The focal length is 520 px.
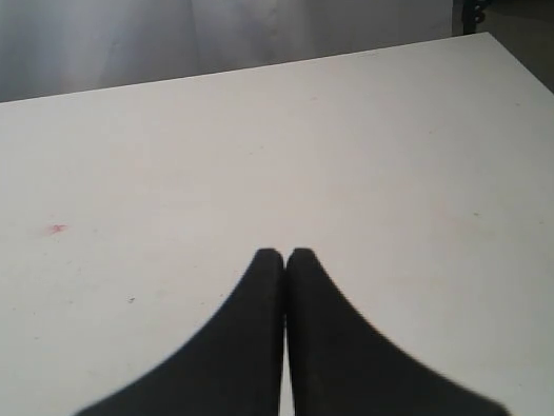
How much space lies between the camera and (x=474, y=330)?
31.9cm

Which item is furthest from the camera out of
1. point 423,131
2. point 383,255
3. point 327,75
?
point 327,75

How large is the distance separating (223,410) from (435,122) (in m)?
0.492

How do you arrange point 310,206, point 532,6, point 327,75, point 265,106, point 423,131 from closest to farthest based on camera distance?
point 310,206 → point 423,131 → point 265,106 → point 327,75 → point 532,6

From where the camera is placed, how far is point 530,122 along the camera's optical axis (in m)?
0.487

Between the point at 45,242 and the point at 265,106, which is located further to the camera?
the point at 265,106

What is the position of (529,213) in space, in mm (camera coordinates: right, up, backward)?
(188, -4, -391)

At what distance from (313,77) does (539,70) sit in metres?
1.708

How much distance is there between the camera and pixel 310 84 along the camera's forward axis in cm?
61.5

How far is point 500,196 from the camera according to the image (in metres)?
0.410

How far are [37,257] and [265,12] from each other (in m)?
0.505

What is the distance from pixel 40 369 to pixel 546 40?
2.403 meters

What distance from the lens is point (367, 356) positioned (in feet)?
0.241

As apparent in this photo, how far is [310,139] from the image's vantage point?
1.692 feet

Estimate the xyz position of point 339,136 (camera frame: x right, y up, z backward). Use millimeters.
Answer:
(63, 71, -514)

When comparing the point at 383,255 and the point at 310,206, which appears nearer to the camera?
the point at 383,255

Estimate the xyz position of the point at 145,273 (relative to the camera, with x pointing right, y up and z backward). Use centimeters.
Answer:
(-9.9, -4.9, -39.6)

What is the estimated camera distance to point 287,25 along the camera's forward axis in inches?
30.52

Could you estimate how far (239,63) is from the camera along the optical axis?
2.638 ft

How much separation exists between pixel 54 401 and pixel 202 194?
205mm

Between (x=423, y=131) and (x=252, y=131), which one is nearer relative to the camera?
(x=423, y=131)

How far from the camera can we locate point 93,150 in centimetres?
55.7

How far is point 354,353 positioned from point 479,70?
1.913 ft
